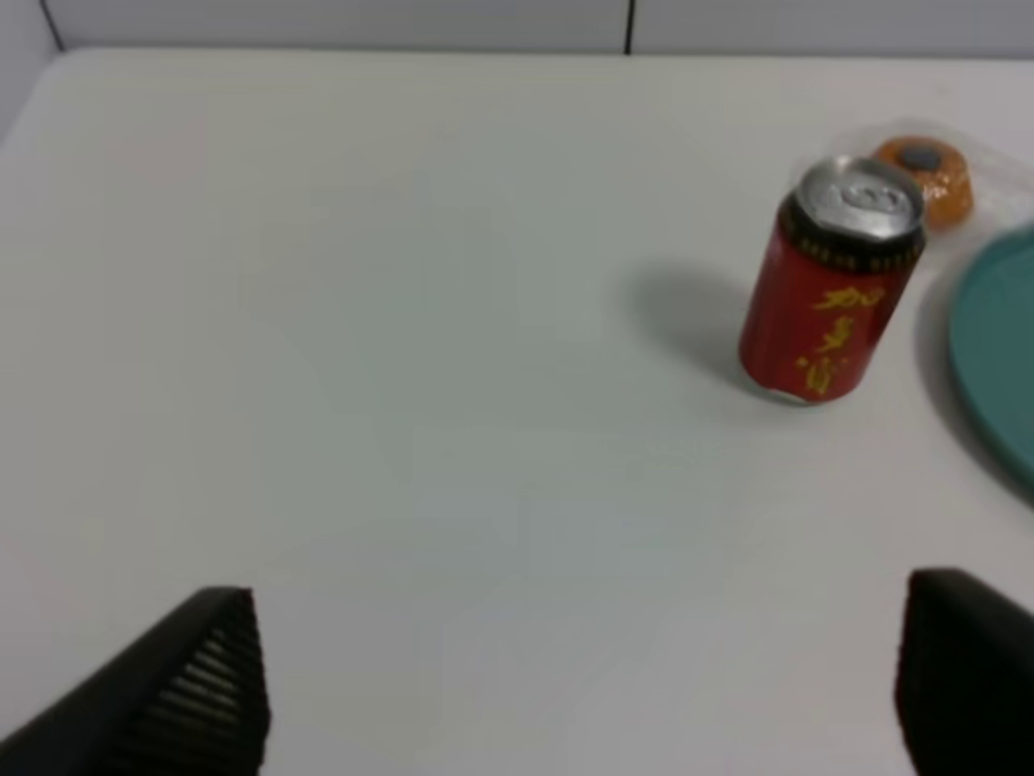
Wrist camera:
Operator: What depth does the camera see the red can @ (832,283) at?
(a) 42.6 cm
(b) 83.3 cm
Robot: a
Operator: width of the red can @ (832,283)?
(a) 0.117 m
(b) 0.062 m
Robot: b
